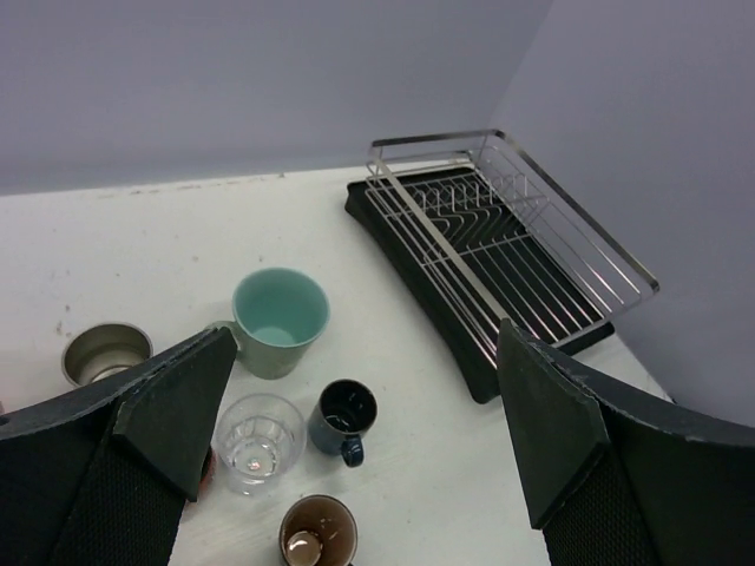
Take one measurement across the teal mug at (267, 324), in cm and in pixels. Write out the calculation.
Real size ≈ 12.5 cm
Opposite edges: (239, 360), (306, 276)
Apparent size = √((306 - 239)² + (360 - 276)²) = 107 px
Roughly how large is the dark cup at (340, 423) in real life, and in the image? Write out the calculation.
Real size ≈ 8.4 cm
Opposite edges: (331, 455), (353, 381)
Apparent size = √((353 - 331)² + (455 - 381)²) = 77 px
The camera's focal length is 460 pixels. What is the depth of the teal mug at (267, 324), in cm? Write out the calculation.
Distance = focal length × real size / apparent size = 460 × 12.5 / 107 = 53.7 cm
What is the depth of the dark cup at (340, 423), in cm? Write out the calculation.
Distance = focal length × real size / apparent size = 460 × 8.4 / 77 = 50.2 cm
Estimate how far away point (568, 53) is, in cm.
83.7
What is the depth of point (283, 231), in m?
0.719
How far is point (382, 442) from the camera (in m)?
0.555
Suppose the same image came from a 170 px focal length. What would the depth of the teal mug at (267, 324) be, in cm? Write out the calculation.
Distance = focal length × real size / apparent size = 170 × 12.5 / 107 = 19.9 cm
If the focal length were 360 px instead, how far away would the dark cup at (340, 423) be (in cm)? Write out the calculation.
Distance = focal length × real size / apparent size = 360 × 8.4 / 77 = 39.3 cm
